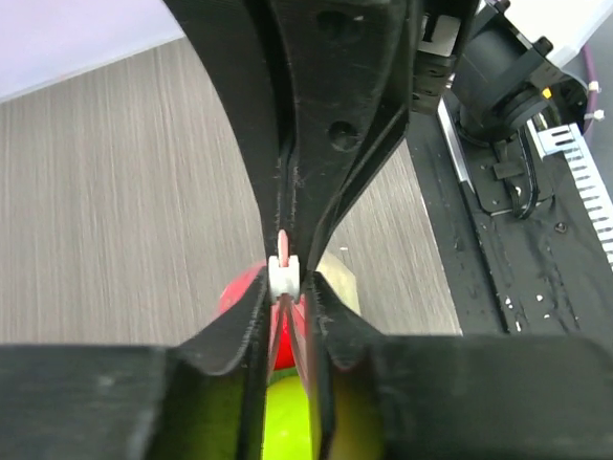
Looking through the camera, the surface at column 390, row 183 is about 0.46 metres away.
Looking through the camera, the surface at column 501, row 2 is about 0.31 metres away.
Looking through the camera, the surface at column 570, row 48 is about 0.30 metres away.
